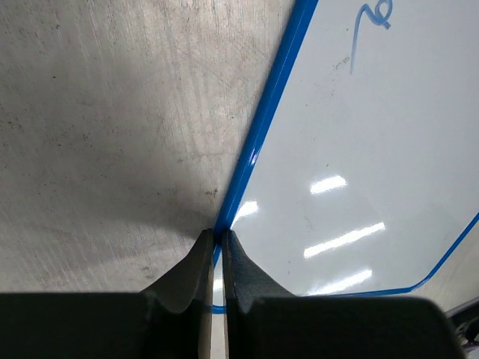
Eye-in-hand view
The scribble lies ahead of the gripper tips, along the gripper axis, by 0.04 m.
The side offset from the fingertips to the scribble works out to 0.06 m to the right.
